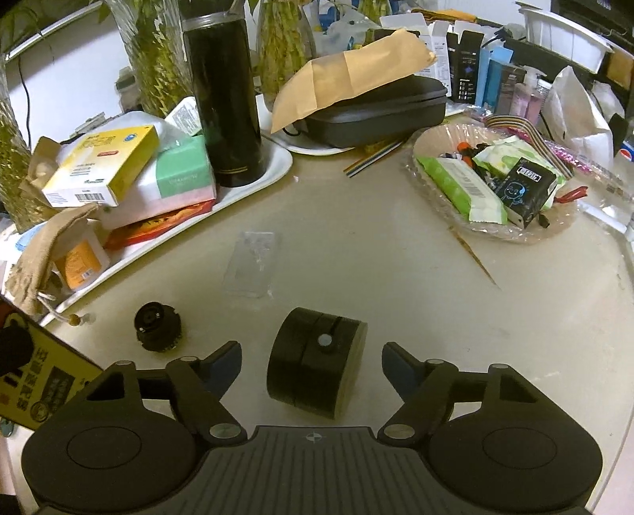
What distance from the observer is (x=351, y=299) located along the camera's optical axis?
0.750 feet

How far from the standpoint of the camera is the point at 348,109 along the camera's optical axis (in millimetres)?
293

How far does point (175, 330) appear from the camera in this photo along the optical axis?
0.21m

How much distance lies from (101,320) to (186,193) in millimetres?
153

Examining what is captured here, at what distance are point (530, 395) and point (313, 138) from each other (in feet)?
1.17

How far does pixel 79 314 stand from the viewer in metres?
0.23

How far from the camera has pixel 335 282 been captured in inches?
9.45

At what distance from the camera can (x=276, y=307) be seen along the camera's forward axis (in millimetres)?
228

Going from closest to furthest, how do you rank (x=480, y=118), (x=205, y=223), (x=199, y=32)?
(x=199, y=32) < (x=205, y=223) < (x=480, y=118)

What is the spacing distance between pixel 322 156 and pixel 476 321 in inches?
10.67

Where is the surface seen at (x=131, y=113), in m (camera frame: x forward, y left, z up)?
(0.305, 0.250, 0.221)

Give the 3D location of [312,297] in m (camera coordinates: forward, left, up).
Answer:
(0.232, 0.002, -0.017)

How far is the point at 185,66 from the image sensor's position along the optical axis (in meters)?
0.30

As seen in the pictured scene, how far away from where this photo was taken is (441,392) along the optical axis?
7.4cm

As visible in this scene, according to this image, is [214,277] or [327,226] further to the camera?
[327,226]

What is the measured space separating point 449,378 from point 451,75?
0.59 metres

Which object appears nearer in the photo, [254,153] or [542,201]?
[542,201]

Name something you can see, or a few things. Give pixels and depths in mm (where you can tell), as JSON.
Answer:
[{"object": "table", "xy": [377, 285], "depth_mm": 235}, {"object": "white tray", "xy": [277, 166], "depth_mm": 330}, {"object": "yellow printed box", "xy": [44, 380]}, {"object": "tall black flask", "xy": [226, 99], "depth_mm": 252}, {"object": "black case", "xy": [377, 111], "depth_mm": 298}, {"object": "small black toothed knob", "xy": [159, 327], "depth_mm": 195}]
